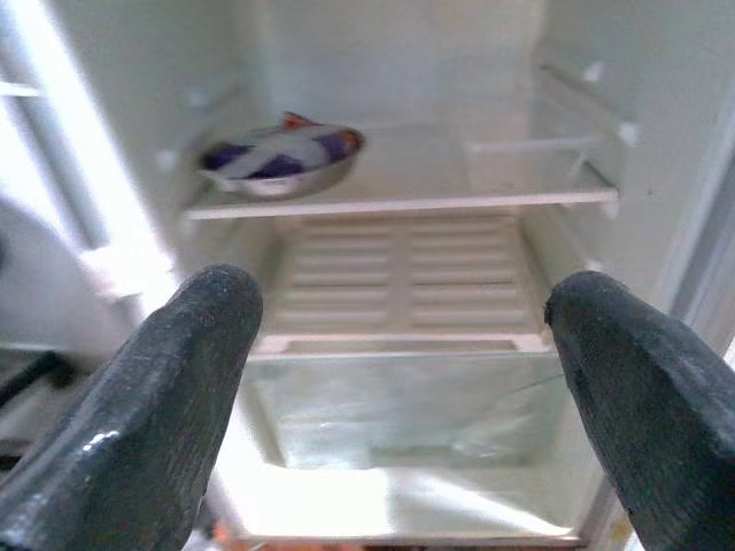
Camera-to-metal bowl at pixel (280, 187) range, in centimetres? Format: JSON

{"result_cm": 40.2}

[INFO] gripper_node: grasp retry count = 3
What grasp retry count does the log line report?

3 retries

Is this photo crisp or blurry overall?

The photo is rather blurry overall.

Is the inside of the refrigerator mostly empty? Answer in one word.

Yes

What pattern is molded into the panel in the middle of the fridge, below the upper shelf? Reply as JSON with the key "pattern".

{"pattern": "horizontal ridges"}

